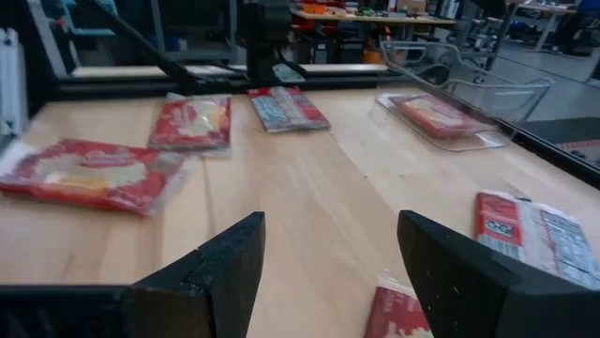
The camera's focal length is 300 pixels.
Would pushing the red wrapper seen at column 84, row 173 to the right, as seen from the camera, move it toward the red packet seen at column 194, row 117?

yes

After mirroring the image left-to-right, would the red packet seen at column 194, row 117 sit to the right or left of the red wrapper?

left

